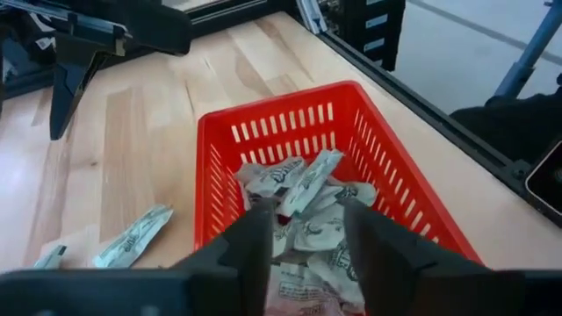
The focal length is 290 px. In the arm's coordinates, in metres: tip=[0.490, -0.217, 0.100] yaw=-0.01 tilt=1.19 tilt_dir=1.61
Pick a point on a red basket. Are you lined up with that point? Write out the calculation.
Red basket: pixel (369, 149)
Spot straight below the gripper: (315, 269)
Gap right in the picture ≈ 0.041 m
Gap up in the picture ≈ 0.071 m
Picture right, in the arm's axes = (cos(yaw), sin(yaw)) = (cos(-0.01), sin(-0.01)) = (1.000, -0.010)
Picture up, in the arm's axes = (-sin(yaw), cos(yaw)) = (0.010, 1.000)
Move = gap right × picture right + gap up × picture up = 0.041 × (1.000, -0.010) + 0.071 × (0.010, 1.000) = (0.042, 0.071) m
New position = tip + move = (0.490, -0.217) + (0.042, 0.071) = (0.532, -0.146) m
Distance to move = √(0.042² + 0.071²) = 0.082 m
Lined up (within 0.02 m)? 0.082 ≥ 0.02, so no
